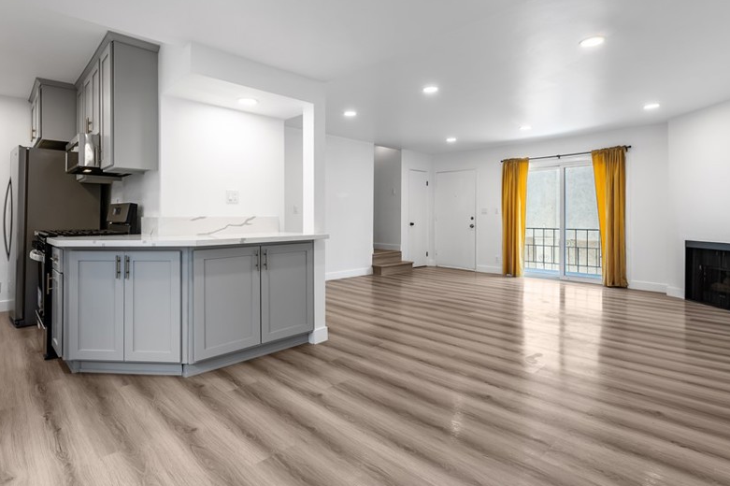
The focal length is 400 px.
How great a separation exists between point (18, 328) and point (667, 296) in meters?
8.26

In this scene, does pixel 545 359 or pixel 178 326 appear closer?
pixel 178 326

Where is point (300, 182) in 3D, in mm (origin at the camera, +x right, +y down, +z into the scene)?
(-1099, -1027, 6600)

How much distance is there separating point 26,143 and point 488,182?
7.71 meters

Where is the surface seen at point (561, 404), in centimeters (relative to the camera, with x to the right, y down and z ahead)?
(118, 97, 261)

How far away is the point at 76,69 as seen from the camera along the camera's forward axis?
3.70 m

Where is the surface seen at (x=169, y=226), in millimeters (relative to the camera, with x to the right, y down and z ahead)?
(-1677, -147, 3316)

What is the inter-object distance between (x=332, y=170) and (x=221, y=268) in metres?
4.48

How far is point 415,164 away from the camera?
887 cm

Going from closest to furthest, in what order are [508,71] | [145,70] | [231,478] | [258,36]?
[231,478]
[258,36]
[145,70]
[508,71]

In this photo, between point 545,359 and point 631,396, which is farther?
point 545,359

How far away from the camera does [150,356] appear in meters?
2.80

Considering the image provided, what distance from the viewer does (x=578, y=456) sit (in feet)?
6.76

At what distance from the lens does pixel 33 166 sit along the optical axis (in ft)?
12.6

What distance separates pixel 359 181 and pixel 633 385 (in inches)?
219

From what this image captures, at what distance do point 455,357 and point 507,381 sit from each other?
53 centimetres

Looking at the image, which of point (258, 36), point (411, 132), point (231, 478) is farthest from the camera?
point (411, 132)

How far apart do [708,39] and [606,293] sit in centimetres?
400

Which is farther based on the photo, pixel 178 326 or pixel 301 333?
pixel 301 333

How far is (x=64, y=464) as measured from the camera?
71.3 inches

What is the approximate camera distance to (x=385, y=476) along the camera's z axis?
185cm

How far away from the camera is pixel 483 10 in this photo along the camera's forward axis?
2.42 m

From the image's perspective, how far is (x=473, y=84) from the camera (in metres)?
4.34
